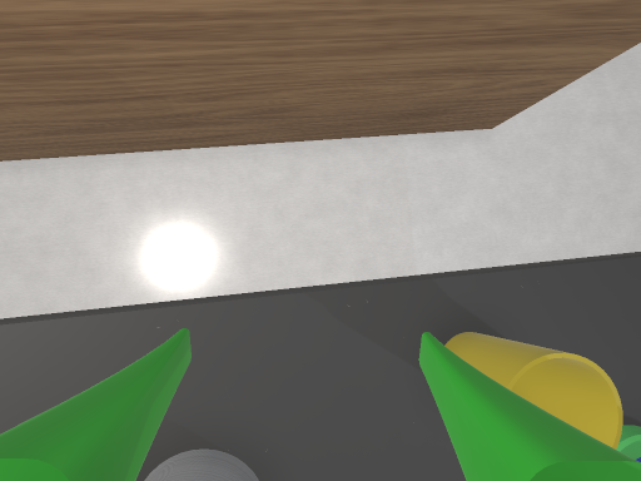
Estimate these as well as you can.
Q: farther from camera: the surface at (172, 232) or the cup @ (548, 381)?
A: That would be the surface at (172, 232).
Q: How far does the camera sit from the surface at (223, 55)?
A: I'd say 55.5 cm.
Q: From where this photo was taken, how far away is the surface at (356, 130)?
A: Around 99.1 cm.
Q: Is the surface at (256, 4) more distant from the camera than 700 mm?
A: No.
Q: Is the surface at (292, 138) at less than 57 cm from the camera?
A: No.
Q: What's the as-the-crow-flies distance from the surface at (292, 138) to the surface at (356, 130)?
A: That's roughly 17.2 cm.
